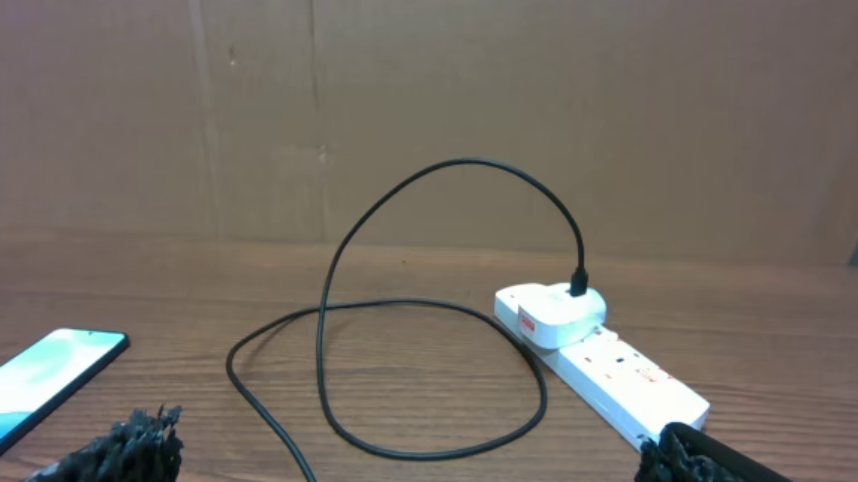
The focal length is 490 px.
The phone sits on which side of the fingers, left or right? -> My answer: left.
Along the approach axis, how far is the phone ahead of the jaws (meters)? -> 0.203 metres ahead.
